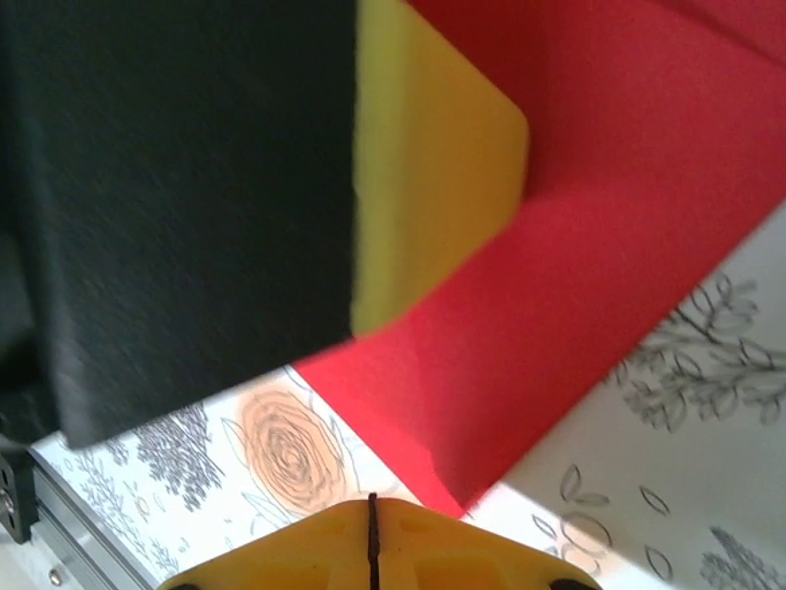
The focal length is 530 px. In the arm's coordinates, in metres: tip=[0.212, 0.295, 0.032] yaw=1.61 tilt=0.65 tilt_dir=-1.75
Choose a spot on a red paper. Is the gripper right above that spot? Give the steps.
Red paper: pixel (656, 106)
Going straight down, the gripper lands at: (436, 463)
Error right in the image ≈ 0.034 m
Error up in the image ≈ 0.068 m
Image right, in the arm's axes = (cos(yaw), sin(yaw)) = (cos(1.61), sin(1.61)) = (-0.039, 0.999)
Image up, in the arm's axes = (-sin(yaw), cos(yaw)) = (-0.999, -0.039)
Move = error right × image right + error up × image up = 0.034 × (-0.039, 0.999) + 0.068 × (-0.999, -0.039) = (-0.069, 0.031) m
Target = tip + move = (0.212, 0.295) + (-0.069, 0.031) = (0.143, 0.326) m
Length of the move = √((-0.069)² + 0.031²) = 0.076 m
Lined up (within 0.02 m)? 0.076 ≥ 0.02, so no
